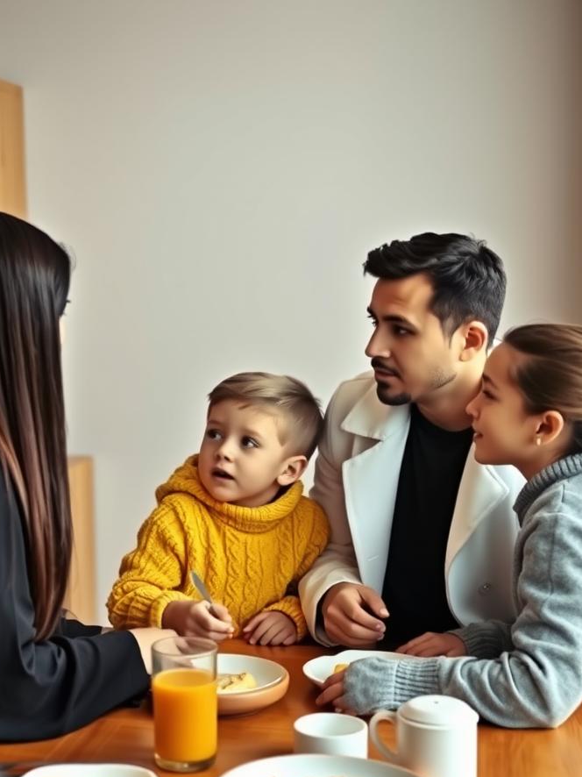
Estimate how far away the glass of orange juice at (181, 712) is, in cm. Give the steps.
Endpoints: (184, 638), (184, 772)
Actual span ≈ 14.8 cm
Apparent span = 772 - 638 = 134 px
Focal length ≈ 1130 px
Distance from the camera = focal length · actual span / apparent span = 1130 · 14.8 / 134 = 124.8 cm
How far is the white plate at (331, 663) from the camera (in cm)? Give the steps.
Endpoints: (314, 684), (390, 652)
Actual span ≈ 11.6 cm
Apparent span = √((390 - 314)² + (684 - 652)²) = 82 px
Distance from the camera = focal length · actual span / apparent span = 1130 · 11.6 / 82 = 159.9 cm
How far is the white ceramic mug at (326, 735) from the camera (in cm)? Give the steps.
Endpoints: (293, 730), (368, 737)
Actual span ≈ 8.3 cm
Apparent span = √((368 - 293)² + (737 - 730)²) = 75 px
Distance from the camera = focal length · actual span / apparent span = 1130 · 8.3 / 75 = 125.1 cm
